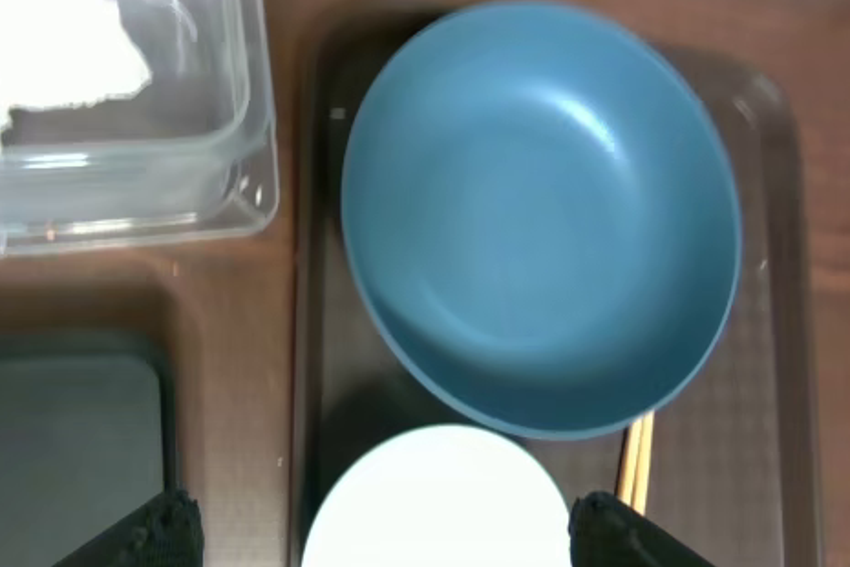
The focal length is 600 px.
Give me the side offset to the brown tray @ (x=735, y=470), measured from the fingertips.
8.0 inches to the right
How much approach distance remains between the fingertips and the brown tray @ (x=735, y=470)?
7.7 inches
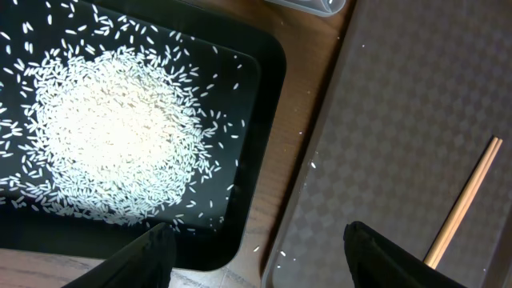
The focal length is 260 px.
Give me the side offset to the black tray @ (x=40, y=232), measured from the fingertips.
6.5 inches to the left
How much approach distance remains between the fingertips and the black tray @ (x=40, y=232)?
2.9 inches
